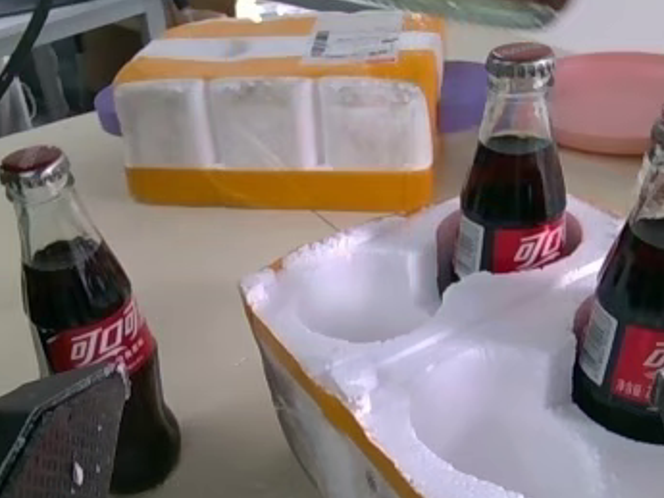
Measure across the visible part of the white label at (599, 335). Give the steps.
Physical size ≈ 2.6 cm
Endpoints: (589, 376), (606, 311)
Size in the image = √((606 − 589)² + (376 − 311)²) = 67 px
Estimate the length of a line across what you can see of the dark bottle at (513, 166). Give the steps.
Physical size ≈ 9.6 cm
Endpoints: (509, 272), (518, 45)
Size in the image = √((518 − 509)² + (272 − 45)²) = 227 px
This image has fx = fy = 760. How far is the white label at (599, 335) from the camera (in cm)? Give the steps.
Distance from the camera = focal length × physical size ÷ size in the image = 760 × 2.6 ÷ 67 = 29.5 cm
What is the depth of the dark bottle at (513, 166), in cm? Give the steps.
Distance from the camera = focal length × physical size ÷ size in the image = 760 × 9.6 ÷ 227 = 32.1 cm
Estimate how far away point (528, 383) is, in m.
0.297
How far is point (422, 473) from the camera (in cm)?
24.9
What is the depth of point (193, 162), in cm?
59.0
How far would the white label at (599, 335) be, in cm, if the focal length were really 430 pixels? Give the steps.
Distance from the camera = focal length × physical size ÷ size in the image = 430 × 2.6 ÷ 67 = 16.7 cm
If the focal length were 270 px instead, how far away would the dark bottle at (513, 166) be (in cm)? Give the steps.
Distance from the camera = focal length × physical size ÷ size in the image = 270 × 9.6 ÷ 227 = 11.4 cm
